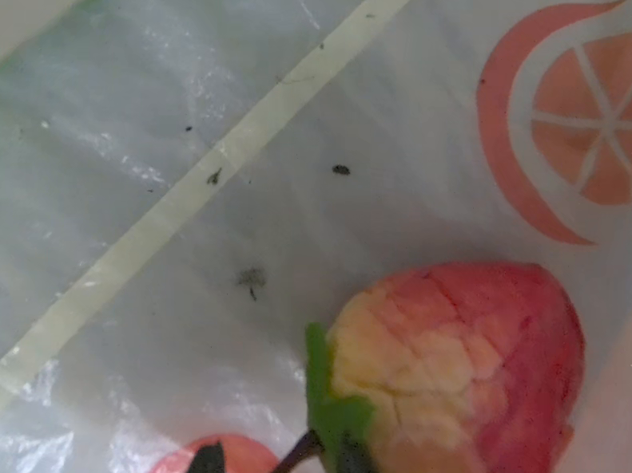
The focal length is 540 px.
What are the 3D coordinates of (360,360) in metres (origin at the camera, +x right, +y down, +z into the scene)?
(0.008, 0.022, 0.111)

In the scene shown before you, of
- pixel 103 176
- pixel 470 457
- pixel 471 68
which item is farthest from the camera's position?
pixel 471 68

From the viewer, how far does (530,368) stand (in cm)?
11.5

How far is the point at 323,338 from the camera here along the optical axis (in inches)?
4.68

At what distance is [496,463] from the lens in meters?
0.108

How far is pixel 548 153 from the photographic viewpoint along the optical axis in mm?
155

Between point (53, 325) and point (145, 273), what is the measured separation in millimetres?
24

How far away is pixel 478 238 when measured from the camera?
0.498 feet

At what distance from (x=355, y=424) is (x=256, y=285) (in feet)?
0.143

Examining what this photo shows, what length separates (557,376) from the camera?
11.9 centimetres

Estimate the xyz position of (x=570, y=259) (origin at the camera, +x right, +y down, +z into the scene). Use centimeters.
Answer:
(7.1, 0.5, 16.0)

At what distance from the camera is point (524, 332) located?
4.59 inches

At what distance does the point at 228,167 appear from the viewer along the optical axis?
0.438ft

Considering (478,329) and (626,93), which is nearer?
(478,329)

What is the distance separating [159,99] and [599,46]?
12.4 centimetres

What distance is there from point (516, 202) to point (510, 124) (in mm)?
20

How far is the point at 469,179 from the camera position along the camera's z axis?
15.0 centimetres

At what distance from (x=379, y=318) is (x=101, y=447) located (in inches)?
2.92

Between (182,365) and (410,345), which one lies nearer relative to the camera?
(410,345)

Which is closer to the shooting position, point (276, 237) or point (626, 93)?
point (276, 237)

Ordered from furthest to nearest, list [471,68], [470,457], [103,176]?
1. [471,68]
2. [103,176]
3. [470,457]

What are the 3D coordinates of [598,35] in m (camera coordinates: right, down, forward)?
(0.080, -0.055, 0.156)
